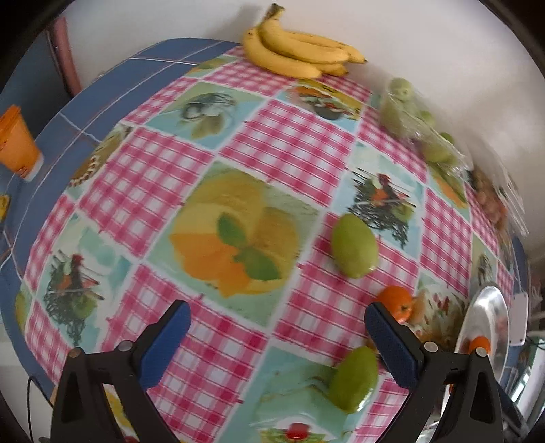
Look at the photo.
closer one (point <195, 150>, point <363, 327>) = point <363, 327>
depth of point <132, 123> (inches) = 8
point <258, 97> z-depth (inches) = 9
